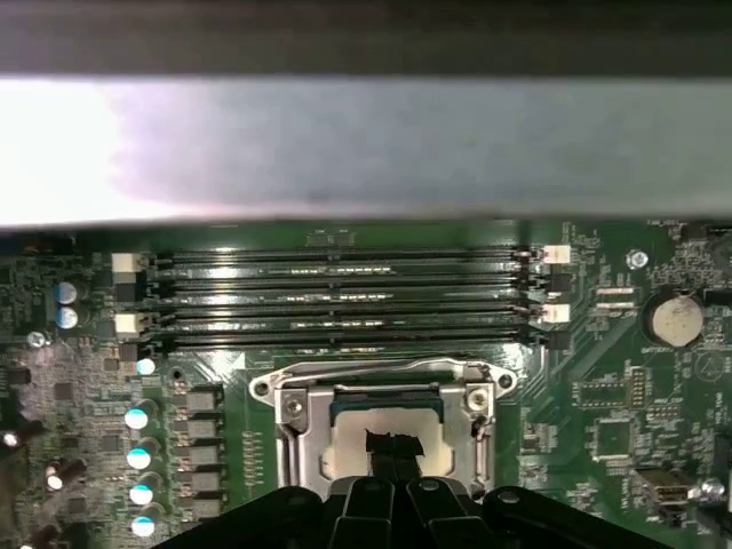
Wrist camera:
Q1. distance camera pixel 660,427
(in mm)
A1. 185 mm.

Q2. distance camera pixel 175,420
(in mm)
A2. 174 mm.

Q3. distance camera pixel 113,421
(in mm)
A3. 174 mm.

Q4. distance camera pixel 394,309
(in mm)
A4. 174 mm.

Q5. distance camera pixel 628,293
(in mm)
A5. 180 mm.

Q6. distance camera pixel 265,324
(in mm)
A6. 173 mm.

